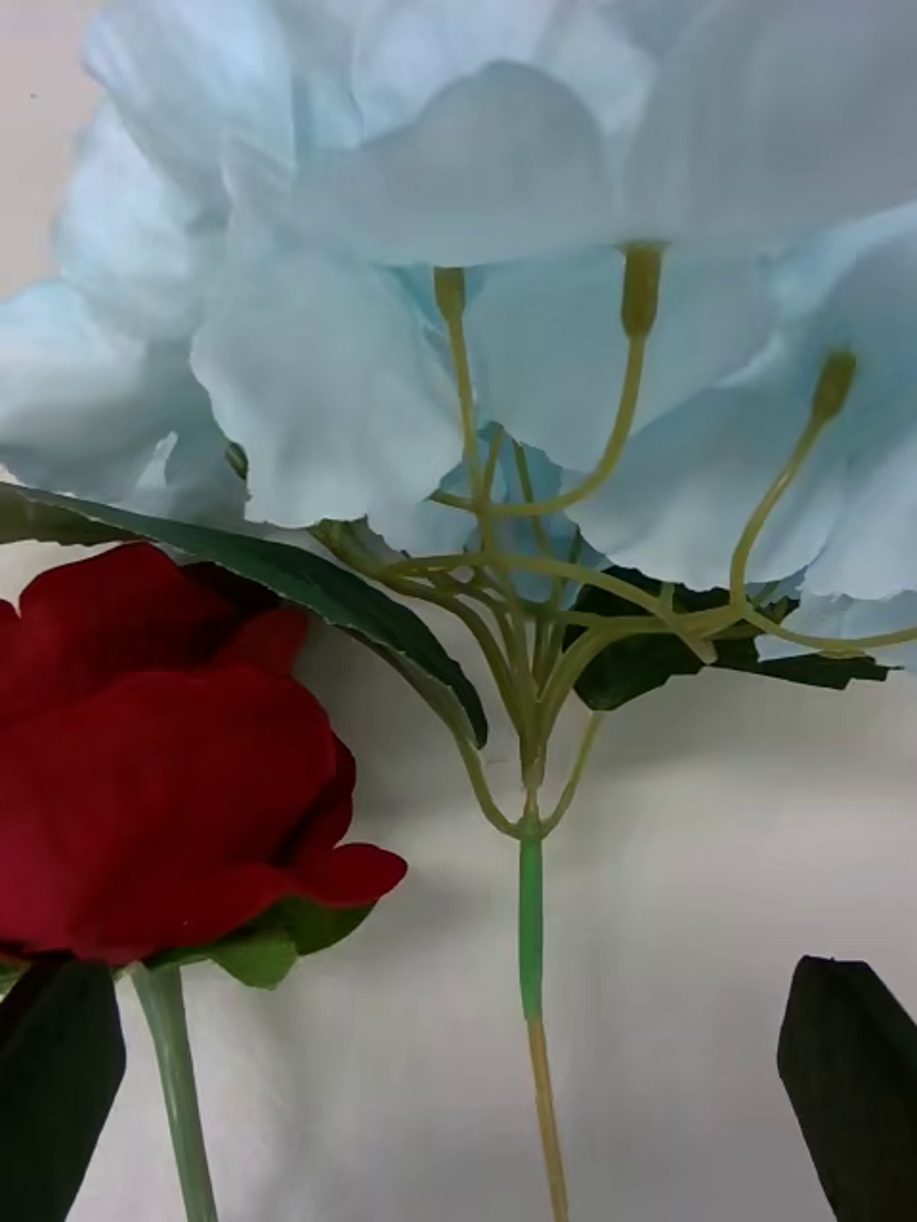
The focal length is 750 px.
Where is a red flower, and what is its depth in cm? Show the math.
Pixel: (151, 753)
Opposite edges: (115, 550), (211, 940)
Apparent size = sqrt((211 - 115)^2 + (940 - 550)^2) = 402 px
True size: about 5.6 cm
Depth = focal length * true size / apparent size = 750 * 5.6 / 402 = 10.4 cm
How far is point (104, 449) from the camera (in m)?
0.110
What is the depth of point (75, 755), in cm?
9.3
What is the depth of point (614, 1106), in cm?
16.0
